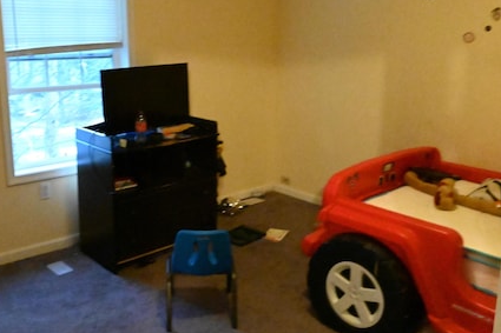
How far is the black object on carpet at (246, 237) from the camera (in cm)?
360.4
